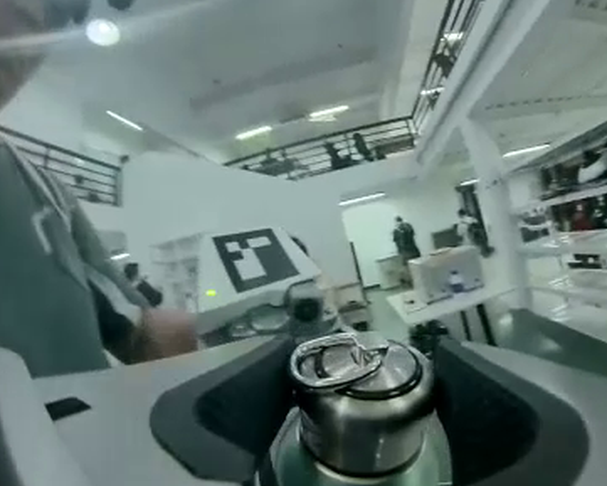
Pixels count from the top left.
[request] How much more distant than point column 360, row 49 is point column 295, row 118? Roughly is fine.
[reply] about 2.8 metres
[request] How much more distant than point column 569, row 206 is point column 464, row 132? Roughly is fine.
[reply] about 0.7 metres
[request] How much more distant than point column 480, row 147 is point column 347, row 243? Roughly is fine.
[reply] about 1.4 metres
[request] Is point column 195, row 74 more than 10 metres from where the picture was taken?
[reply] no
